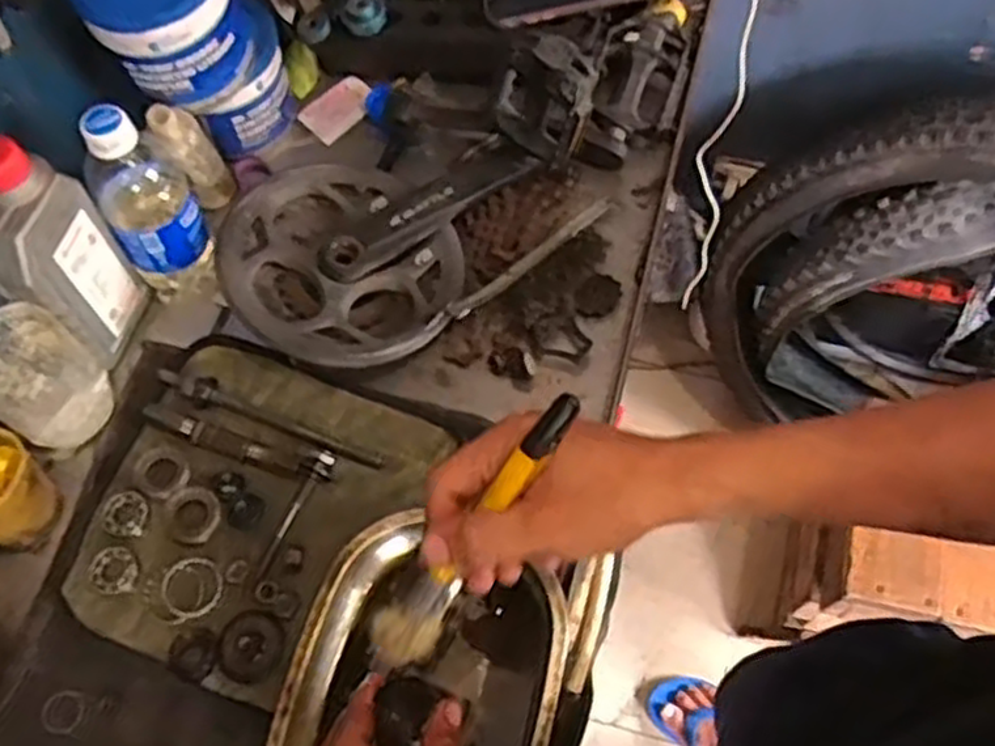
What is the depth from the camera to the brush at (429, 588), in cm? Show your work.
Edges: (562, 393), (391, 669)
Real size across the line of sight ~ 15.9 cm
Size in pixels = sqrt((562 - 391)**2 + (669 - 393)**2) = 325 px
Focal length ~ 900 px
Depth = focal length * real size / size in pixels = 900 * 15.9 / 325 = 44.0 cm
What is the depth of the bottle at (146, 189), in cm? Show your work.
Edges: (100, 103), (211, 293)
Real size across the line of sight ~ 15.9 cm
Size in pixels = sqrt((211 - 100)**2 + (293 - 103)**2) = 220 px
Depth = focal length * real size / size in pixels = 900 * 15.9 / 220 = 65.0 cm
